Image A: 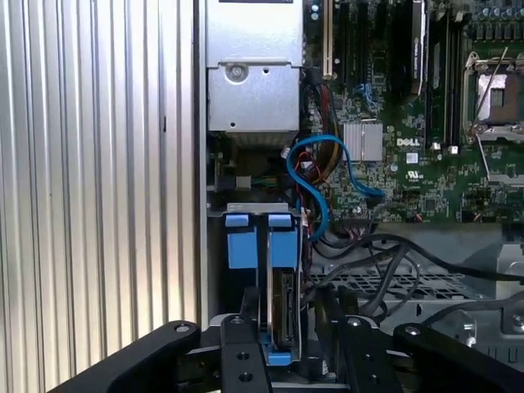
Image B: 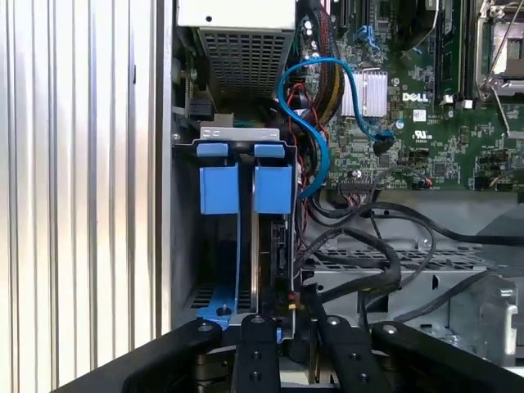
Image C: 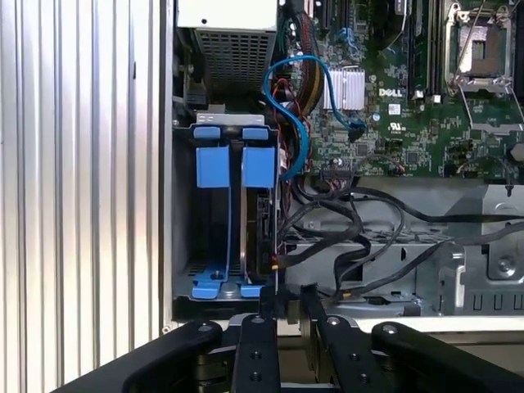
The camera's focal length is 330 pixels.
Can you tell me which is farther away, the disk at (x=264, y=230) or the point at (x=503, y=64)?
point at (x=503, y=64)

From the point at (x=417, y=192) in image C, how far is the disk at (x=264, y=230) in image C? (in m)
0.240

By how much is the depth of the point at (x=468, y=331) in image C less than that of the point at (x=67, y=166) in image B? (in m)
0.107

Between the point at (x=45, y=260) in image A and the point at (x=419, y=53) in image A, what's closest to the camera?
point at (x=419, y=53) in image A

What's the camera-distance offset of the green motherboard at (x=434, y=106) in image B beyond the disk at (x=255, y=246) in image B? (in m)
0.133

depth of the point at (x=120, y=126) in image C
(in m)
0.354

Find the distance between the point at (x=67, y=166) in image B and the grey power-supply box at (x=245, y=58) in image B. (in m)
0.226

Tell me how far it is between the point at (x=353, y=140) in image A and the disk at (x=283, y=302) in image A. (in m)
0.204

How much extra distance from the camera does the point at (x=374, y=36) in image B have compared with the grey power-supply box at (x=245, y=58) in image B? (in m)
0.111

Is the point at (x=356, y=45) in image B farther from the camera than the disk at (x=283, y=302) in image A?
yes

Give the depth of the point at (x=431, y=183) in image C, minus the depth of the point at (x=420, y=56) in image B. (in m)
0.057

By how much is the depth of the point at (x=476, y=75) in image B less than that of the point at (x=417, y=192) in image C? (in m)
0.054

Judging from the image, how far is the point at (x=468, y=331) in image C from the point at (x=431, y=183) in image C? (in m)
0.203

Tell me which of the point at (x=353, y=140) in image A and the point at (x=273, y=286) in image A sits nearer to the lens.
point at (x=273, y=286) in image A

